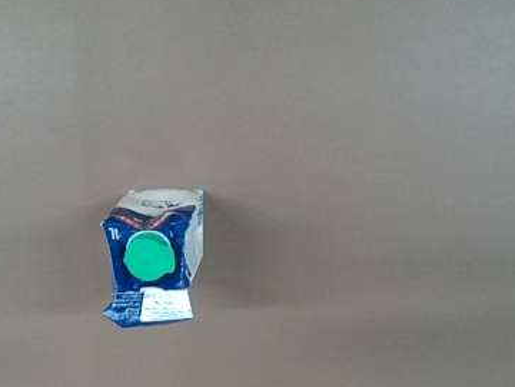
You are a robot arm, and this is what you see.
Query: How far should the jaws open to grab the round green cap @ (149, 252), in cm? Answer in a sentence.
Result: Edge to edge, the round green cap @ (149, 252) spans 3.4 cm.
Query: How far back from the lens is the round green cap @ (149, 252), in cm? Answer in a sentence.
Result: The camera sees the round green cap @ (149, 252) at a depth of 37.1 cm.
